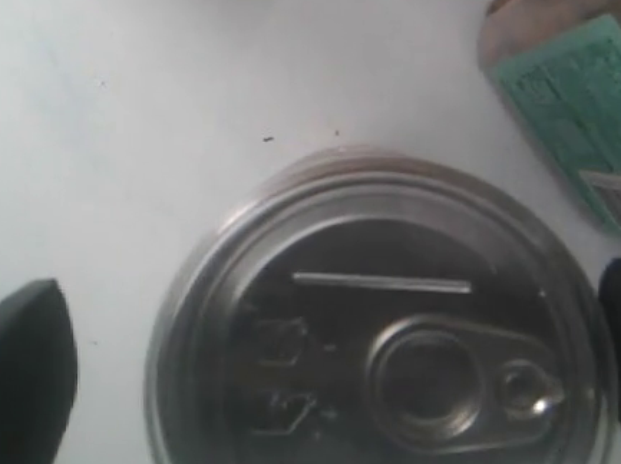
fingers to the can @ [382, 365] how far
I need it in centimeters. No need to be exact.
Roughly 2 centimeters.

